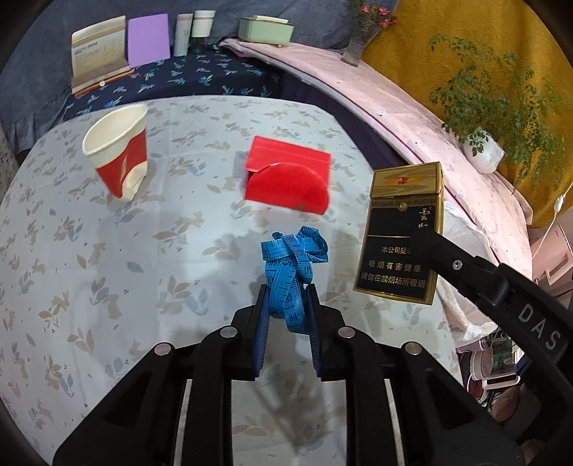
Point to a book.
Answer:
(98, 53)

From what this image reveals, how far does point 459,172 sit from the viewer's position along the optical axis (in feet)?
1.396

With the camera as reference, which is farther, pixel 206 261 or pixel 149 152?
pixel 149 152

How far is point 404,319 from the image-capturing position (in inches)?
7.83

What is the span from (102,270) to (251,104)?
35.5 cm

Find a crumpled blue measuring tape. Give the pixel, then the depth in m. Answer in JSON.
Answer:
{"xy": [292, 263], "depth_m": 0.111}

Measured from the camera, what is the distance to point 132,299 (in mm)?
145

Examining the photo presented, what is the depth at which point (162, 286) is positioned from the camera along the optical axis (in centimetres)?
16.0

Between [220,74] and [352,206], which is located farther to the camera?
[220,74]

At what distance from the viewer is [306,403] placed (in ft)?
0.453

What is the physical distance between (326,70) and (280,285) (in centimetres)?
72.8

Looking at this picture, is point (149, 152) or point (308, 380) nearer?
point (308, 380)

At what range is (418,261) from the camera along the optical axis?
0.378 feet

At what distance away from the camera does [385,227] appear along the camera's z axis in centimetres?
13.9

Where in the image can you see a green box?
(265,30)

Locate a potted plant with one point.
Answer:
(483, 153)

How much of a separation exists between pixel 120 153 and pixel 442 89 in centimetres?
86.7

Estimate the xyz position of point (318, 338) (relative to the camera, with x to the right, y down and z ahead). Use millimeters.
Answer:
(11, 39, 74)

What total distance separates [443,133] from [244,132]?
29.72 inches

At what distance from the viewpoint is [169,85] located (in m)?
0.412

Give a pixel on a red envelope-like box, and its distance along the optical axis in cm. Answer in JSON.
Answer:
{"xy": [288, 179], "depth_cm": 21.8}

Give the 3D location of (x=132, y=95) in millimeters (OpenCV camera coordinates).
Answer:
(-374, -332, 355)

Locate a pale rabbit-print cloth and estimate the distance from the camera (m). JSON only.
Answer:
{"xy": [107, 269], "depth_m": 0.149}
